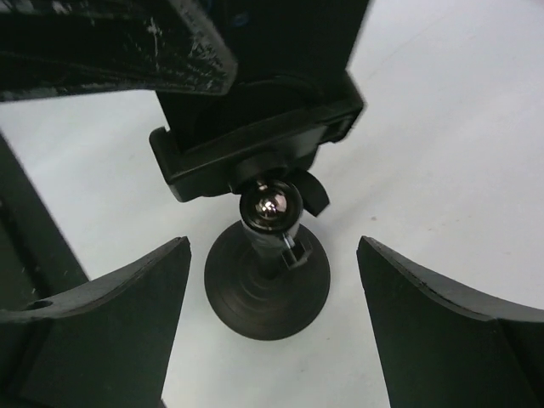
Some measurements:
Input: Which sits in front relative to the camera, pixel (269, 42) or the round-based black stand at (263, 302)?
Output: pixel (269, 42)
Input: Depth of pixel (362, 185) from the viewer?
Output: roughly 35.1 cm
Input: If I'm looking through this camera, how far away is pixel (353, 33)?
Output: roughly 12.1 cm
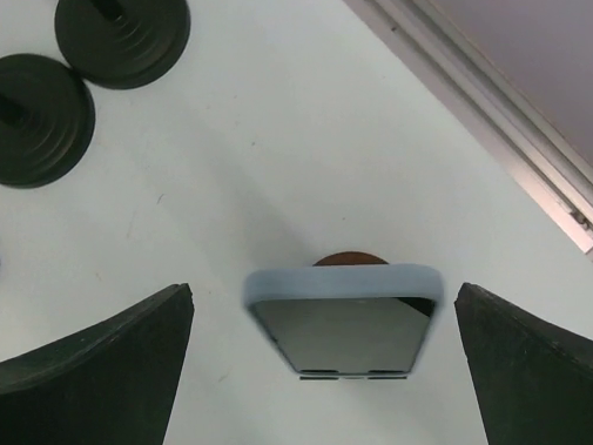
Input: Which sits in front relative to the camera, the aluminium rail at (510, 147) or the light blue case at (345, 323)?
Output: the light blue case
Input: Depth of pixel (71, 305) from the viewer?
Output: roughly 37.0 cm
Input: If I'm looking through this camera, how far away is pixel (13, 85)?
Output: roughly 38.9 cm
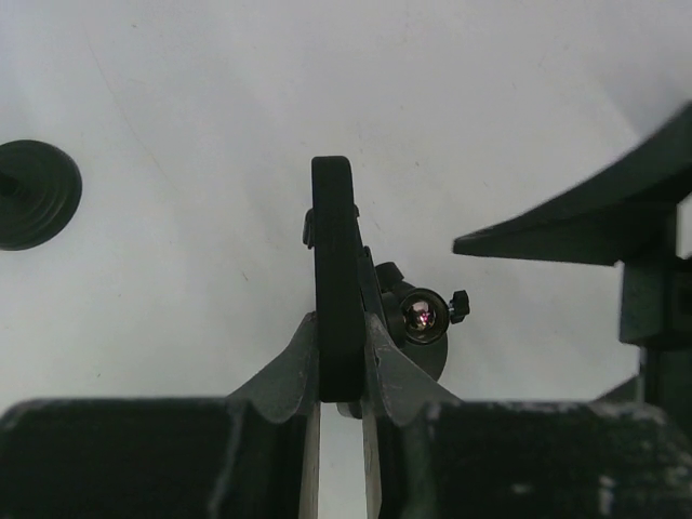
Input: Which sits in front relative to the camera, pixel (526, 349) or the slim black phone at (333, 238)?
Output: the slim black phone at (333, 238)
Input: Depth of pixel (462, 30) from the viewer?
Output: roughly 45.7 cm
Input: If I'm looking through this camera, how far away is pixel (188, 89)?
Output: roughly 44.8 cm
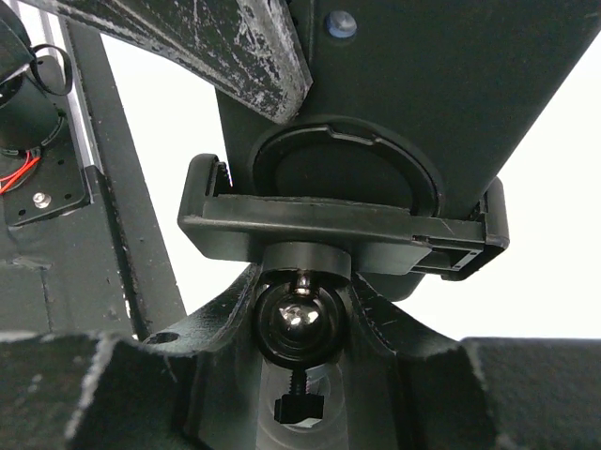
Input: Which sits in front relative to the camera, pixel (439, 43) or pixel (332, 161)?
Output: pixel (439, 43)
Input: Depth of pixel (518, 27) from the viewer?
Output: roughly 6.4 cm
Input: If I'm looking through this camera, how far away is pixel (193, 173)?
Output: roughly 10.9 cm
